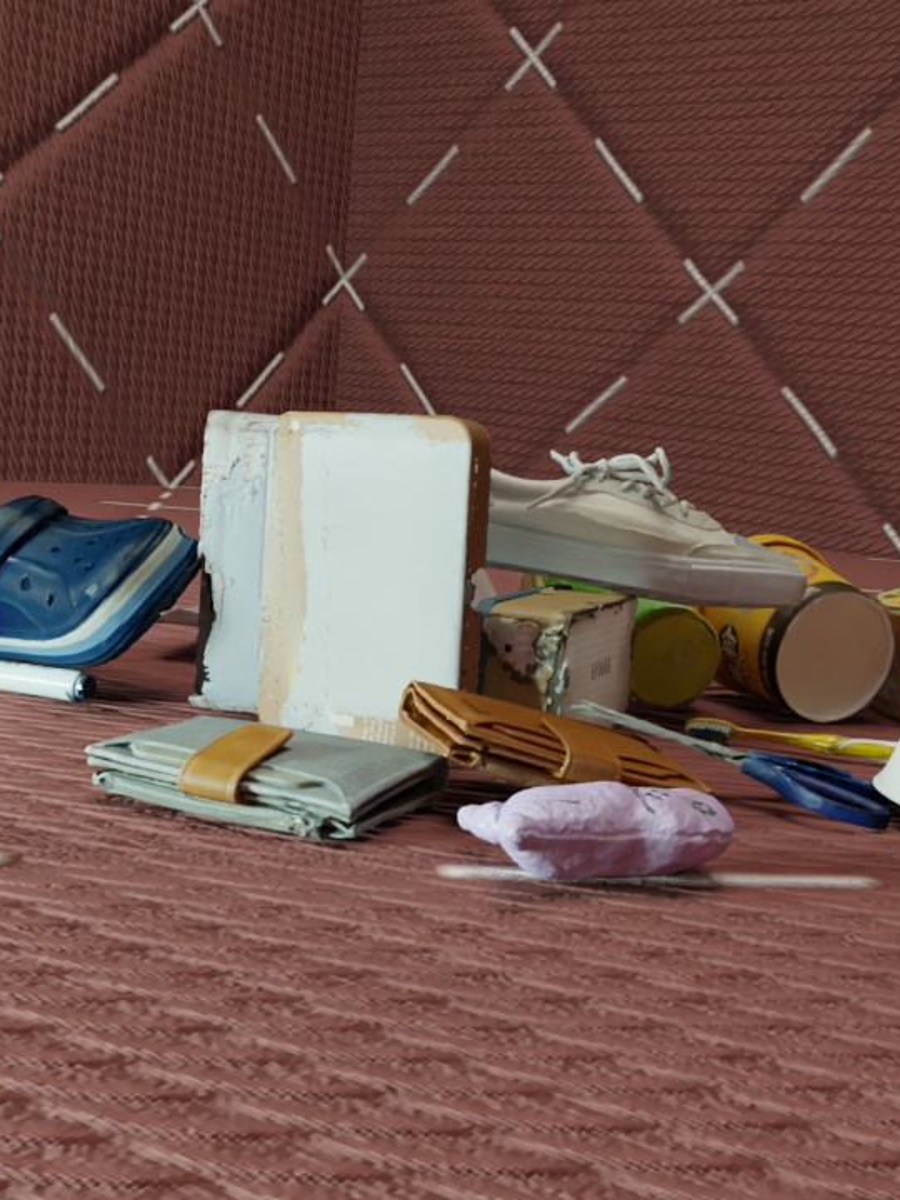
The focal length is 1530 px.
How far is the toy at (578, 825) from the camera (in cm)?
61.8
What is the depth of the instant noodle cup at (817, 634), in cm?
106.4
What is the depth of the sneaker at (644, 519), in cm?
96.5
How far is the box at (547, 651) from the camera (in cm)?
89.5
